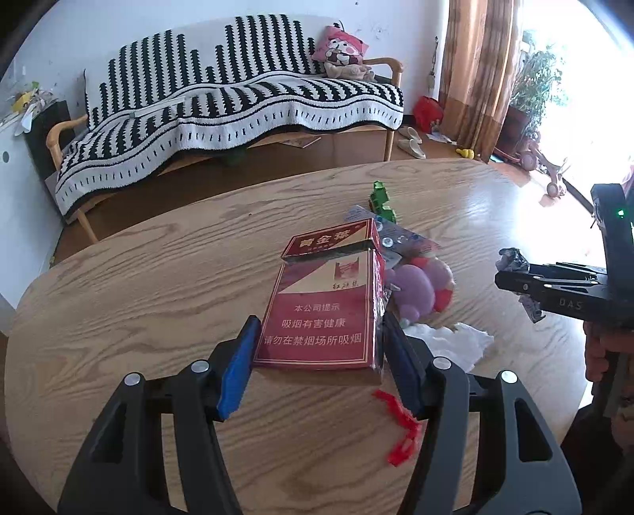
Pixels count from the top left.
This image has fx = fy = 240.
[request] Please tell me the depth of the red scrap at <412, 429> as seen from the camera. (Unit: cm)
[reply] 15.7 cm.
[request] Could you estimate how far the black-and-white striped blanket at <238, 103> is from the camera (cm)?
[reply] 75.3 cm, roughly.
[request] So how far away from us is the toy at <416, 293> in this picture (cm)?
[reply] 20.9 cm.
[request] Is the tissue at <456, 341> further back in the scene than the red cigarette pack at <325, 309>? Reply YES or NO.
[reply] YES
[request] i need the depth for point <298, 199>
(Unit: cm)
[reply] Estimated at 34.7 cm.
